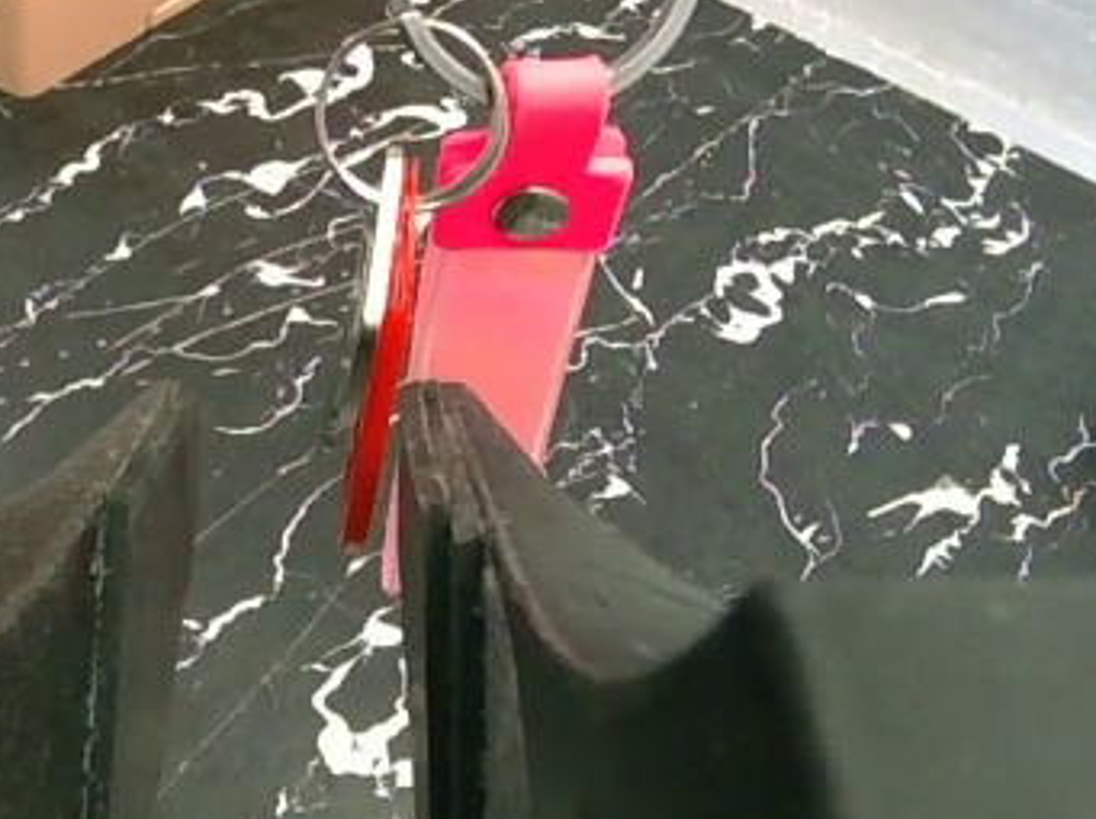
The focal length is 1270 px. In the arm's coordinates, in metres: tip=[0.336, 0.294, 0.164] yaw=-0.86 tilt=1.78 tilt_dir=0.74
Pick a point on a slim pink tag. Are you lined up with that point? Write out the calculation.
Slim pink tag: at (509, 281)
Where the gripper would land if it went straight down: (296, 401)
Offset right in the image ≈ 0.020 m
Offset up in the image ≈ -0.005 m, ignoring height (the point only appears above the landing spot because of the viewpoint)
Image right, in the arm's axes = (cos(yaw), sin(yaw)) = (cos(-0.86), sin(-0.86)) = (0.652, -0.758)
Image up, in the arm's axes = (-sin(yaw), cos(yaw)) = (0.758, 0.652)
Move = offset right × image right + offset up × image up = 0.020 × (0.652, -0.758) + (-0.005) × (0.758, 0.652) = (0.009, -0.018) m
New position = tip + move = (0.336, 0.294) + (0.009, -0.018) = (0.345, 0.276) m
Length of the move = √(0.009² + (-0.018)²) = 0.02012 m
Lined up (within 0.02 m)? 0.02012 ≥ 0.02, so no
